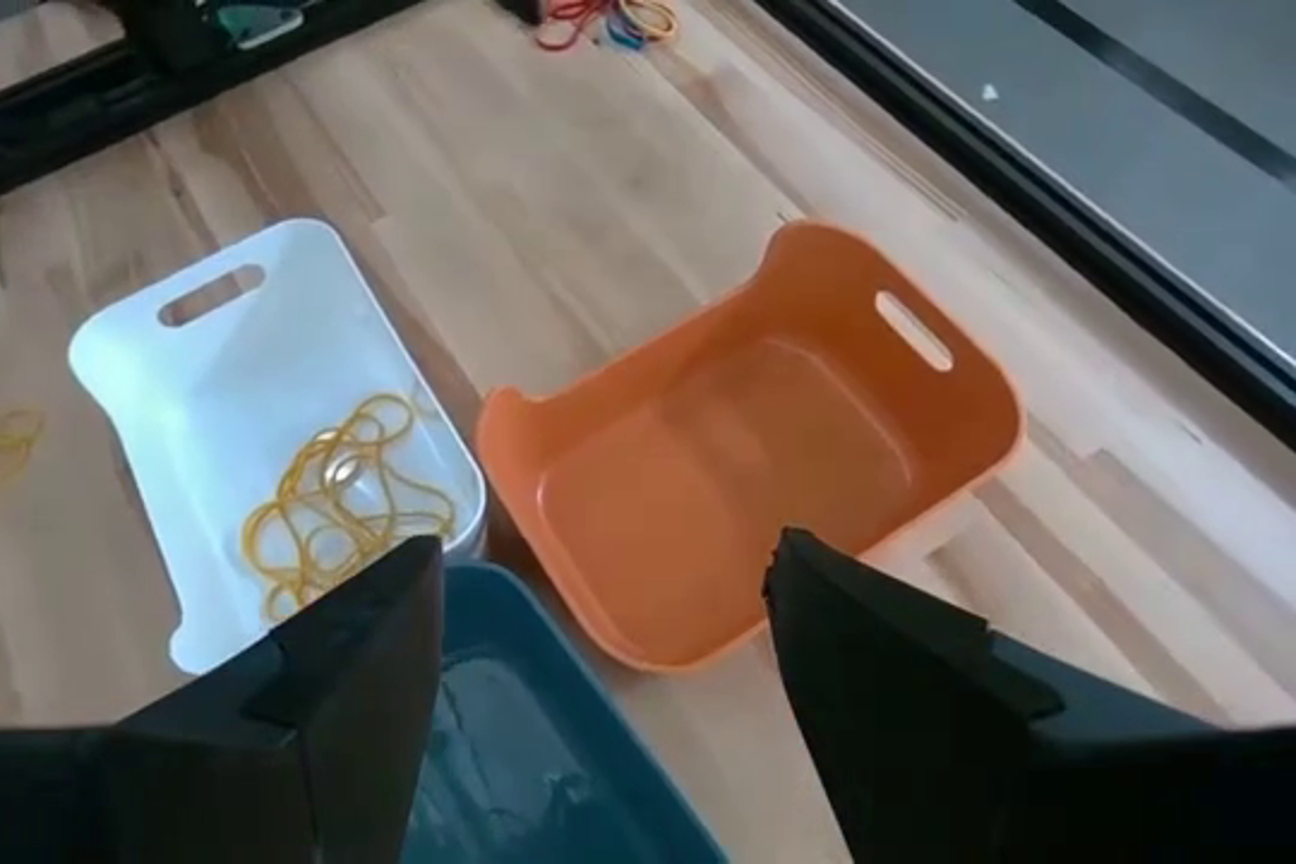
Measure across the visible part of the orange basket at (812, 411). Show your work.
Real span ≈ 21.4 cm
Opposite edges: (543, 562), (942, 313)
Span in the image = sqrt((942 - 543)^2 + (562 - 313)^2) = 470 px
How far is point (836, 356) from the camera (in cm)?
40.9
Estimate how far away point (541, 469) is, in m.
0.397
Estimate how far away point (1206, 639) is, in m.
0.347
